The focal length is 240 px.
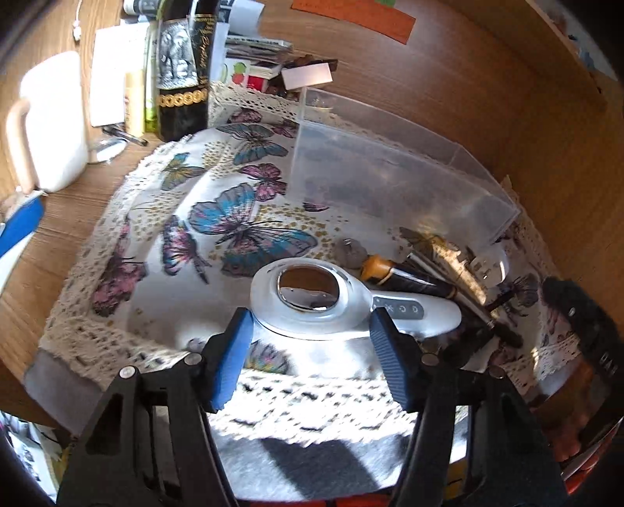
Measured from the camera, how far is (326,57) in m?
0.311

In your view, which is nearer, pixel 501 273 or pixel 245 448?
pixel 245 448

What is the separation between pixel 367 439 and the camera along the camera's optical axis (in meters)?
0.093

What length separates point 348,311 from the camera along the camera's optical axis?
10.3 centimetres

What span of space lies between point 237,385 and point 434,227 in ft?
0.739

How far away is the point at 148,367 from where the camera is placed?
8.4cm

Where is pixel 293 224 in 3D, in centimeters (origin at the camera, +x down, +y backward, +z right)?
(-2.1, -18.3, -1.5)

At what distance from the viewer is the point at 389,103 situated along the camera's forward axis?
1.216 ft

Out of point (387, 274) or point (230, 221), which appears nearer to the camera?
point (387, 274)

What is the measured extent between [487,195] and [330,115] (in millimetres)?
244

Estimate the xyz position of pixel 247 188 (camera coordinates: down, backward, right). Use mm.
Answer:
(-55, -197, -56)

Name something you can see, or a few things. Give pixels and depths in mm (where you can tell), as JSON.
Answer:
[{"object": "orange cap", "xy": [376, 268], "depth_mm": 146}, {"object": "clear bin", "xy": [374, 172]}, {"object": "dark bottle", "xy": [183, 70], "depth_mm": 174}, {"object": "white jug", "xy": [50, 121]}]

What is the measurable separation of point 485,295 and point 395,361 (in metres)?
0.191

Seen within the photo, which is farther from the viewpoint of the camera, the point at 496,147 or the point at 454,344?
the point at 496,147

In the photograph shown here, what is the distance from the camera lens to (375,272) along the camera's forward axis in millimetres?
147

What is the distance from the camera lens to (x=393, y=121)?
28.0 centimetres

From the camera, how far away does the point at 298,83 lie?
11.39 inches

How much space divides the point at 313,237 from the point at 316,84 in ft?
0.864
